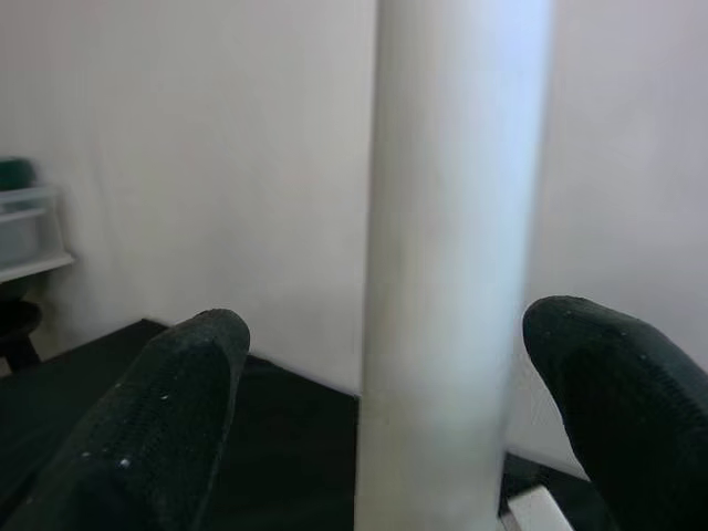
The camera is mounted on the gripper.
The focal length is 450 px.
Which is farther away in this picture, the spot at pixel column 659, row 470 or the spot at pixel column 522, row 245? Answer in a sentence.
Answer:
Comparing how far the spot at pixel column 659, row 470 and the spot at pixel column 522, row 245 are from the camera, the farther is the spot at pixel column 522, row 245.
From this vantage point, how far off is the spot at pixel column 501, row 263 (centimetres)? Answer in a sentence.
Answer:
From where the picture was taken, the spot at pixel column 501, row 263 is about 8.7 cm away.
distance camera the spot at pixel column 623, row 402
[centimetres] Answer in a sentence.
Answer:
The depth of the spot at pixel column 623, row 402 is 6.9 cm.
So how far is the spot at pixel column 522, row 245 from the spot at pixel column 222, row 426 (centimetres)? Answer in a sentence.
Answer:
The spot at pixel column 522, row 245 and the spot at pixel column 222, row 426 sit about 6.7 cm from each other.
i need the depth for the spot at pixel column 559, row 397
[centimetres] Answer in a sentence.
Answer:
Along the camera's viewing axis, the spot at pixel column 559, row 397 is 8.8 cm out.
What is the depth value of the spot at pixel column 398, row 86 (centimetres)? Answer in a sentence.
Answer:
The camera is separated from the spot at pixel column 398, row 86 by 8.5 cm.
How far does the spot at pixel column 222, row 426 lie from the point of view of this shot (centimetres)? Answer in a sentence.
Answer:
The estimated depth of the spot at pixel column 222, row 426 from the camera is 8.1 cm.
Please estimate how far the spot at pixel column 659, row 470 lies from the spot at pixel column 398, row 86. [centimetres] Answer in a sentence.
Answer:
The distance from the spot at pixel column 659, row 470 to the spot at pixel column 398, row 86 is 7.5 cm.
